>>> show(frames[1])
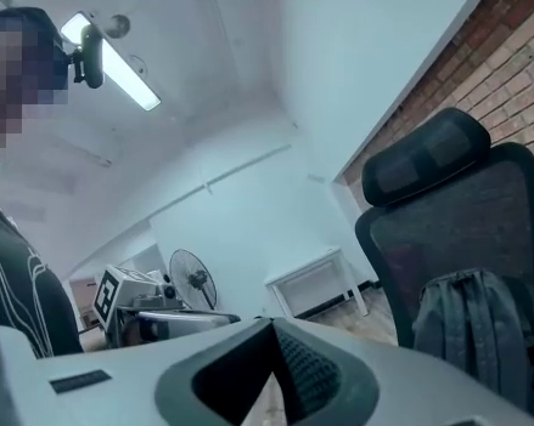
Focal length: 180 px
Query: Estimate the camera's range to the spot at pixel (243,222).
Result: Roughly 2.20 m
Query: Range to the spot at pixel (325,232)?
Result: Roughly 2.10 m
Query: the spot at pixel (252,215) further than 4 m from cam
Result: Nope
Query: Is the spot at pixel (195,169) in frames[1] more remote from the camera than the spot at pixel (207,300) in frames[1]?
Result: Yep
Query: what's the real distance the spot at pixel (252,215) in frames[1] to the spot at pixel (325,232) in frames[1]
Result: Roughly 0.90 m
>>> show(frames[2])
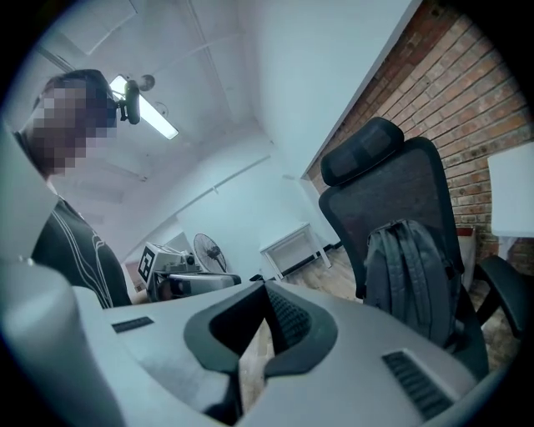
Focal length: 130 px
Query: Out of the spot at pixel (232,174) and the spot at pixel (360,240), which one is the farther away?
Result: The spot at pixel (232,174)
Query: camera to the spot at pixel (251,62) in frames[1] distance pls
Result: Roughly 1.92 m
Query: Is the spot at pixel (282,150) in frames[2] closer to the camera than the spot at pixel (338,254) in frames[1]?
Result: Nope
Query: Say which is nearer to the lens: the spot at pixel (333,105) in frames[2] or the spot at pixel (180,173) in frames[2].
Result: The spot at pixel (333,105) in frames[2]
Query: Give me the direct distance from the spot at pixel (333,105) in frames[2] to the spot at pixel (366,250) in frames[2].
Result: Roughly 1.04 m
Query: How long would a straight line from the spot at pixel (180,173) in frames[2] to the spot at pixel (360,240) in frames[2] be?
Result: Roughly 2.96 m
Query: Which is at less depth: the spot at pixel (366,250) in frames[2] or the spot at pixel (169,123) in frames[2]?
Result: The spot at pixel (366,250) in frames[2]
